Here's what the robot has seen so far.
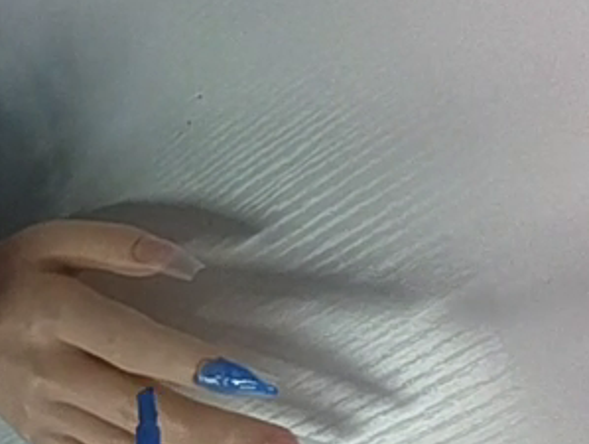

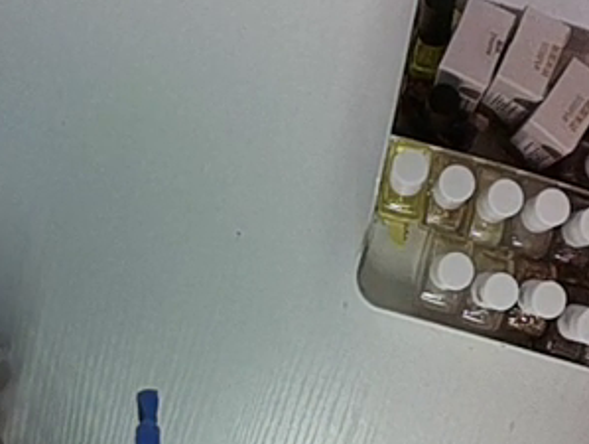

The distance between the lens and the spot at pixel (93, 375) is 36.1cm.
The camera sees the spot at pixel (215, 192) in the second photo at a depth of 36.2cm.
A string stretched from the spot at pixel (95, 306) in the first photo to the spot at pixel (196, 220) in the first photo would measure 5.8cm.
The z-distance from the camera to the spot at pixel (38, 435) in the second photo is 36.1cm.
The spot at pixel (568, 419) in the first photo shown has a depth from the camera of 19.6cm.
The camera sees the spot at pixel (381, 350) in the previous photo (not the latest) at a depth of 22.4cm.
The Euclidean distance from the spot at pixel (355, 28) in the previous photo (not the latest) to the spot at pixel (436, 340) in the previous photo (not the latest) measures 10.8cm.
